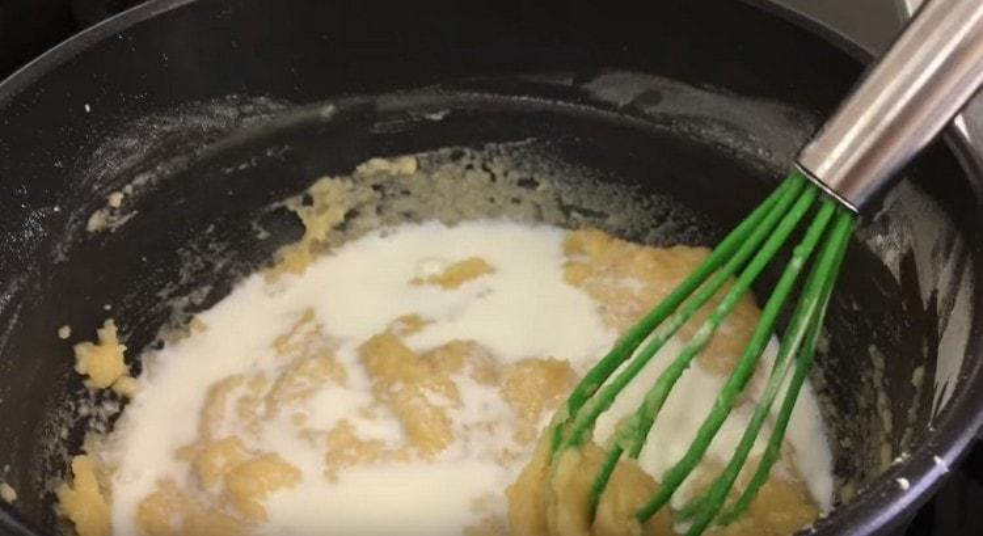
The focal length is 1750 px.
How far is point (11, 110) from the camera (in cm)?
52.1
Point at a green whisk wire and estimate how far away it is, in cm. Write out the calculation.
Location: (697, 344)
Edge pixels: (590, 503), (813, 186)
Size in pixels = sqrt((813 - 590)^2 + (503 - 186)^2) = 388 px
Actual size ≈ 10.5 cm
Depth = focal length * actual size / size in pixels = 1750 * 10.5 / 388 = 47.4 cm
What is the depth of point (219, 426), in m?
0.587
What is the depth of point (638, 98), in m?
0.592
